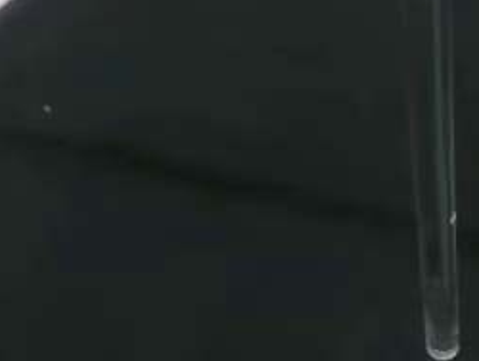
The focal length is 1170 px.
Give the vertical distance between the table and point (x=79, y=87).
0.0 cm.
